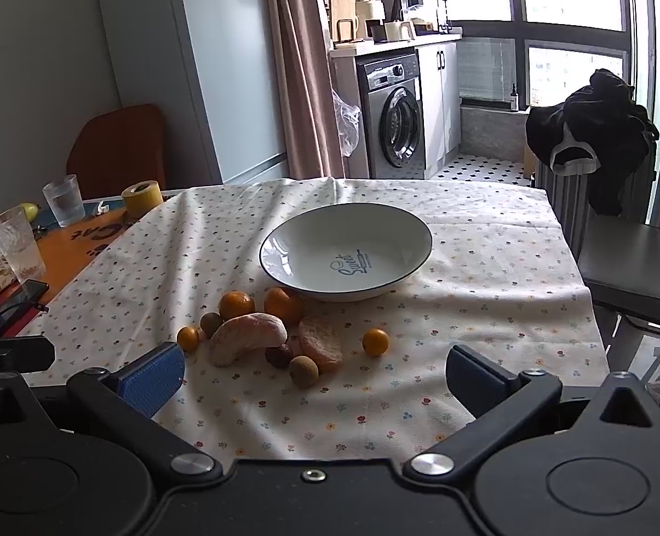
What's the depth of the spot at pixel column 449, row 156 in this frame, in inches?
Estimated at 110.1 inches.
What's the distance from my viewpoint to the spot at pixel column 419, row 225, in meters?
The camera is 0.508 meters from the spot at pixel column 419, row 225.
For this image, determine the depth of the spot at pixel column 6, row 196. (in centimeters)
Roughly 110.8 centimeters from the viewpoint.
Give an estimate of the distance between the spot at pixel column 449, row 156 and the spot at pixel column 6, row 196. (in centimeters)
Just about 270.2 centimeters.
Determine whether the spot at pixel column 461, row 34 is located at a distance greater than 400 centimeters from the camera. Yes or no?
no
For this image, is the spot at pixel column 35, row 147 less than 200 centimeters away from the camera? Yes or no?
yes
